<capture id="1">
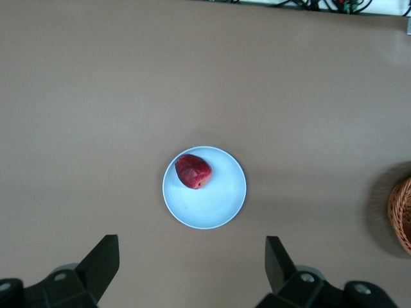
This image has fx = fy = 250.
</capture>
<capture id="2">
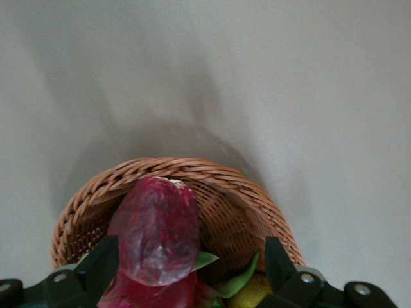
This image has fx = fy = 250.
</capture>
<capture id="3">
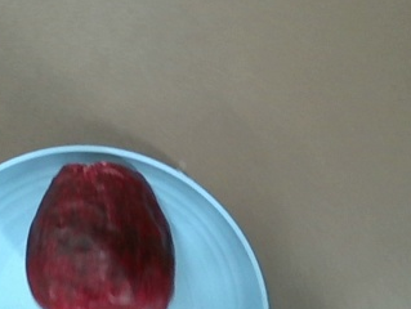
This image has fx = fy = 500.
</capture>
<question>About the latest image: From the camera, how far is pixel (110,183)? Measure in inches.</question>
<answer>9.2 inches</answer>
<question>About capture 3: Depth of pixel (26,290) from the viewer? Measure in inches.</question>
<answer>10.8 inches</answer>
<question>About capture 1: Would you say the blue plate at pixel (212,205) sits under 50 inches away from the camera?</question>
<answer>yes</answer>
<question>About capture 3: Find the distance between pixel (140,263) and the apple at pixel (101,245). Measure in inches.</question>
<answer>0.8 inches</answer>
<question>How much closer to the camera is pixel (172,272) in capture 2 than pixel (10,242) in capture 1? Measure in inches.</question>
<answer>16.9 inches</answer>
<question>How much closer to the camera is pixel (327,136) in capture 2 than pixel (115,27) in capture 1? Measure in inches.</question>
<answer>12.6 inches</answer>
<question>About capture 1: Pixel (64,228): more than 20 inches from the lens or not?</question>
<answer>yes</answer>
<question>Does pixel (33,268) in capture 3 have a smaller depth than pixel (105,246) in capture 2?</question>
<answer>no</answer>
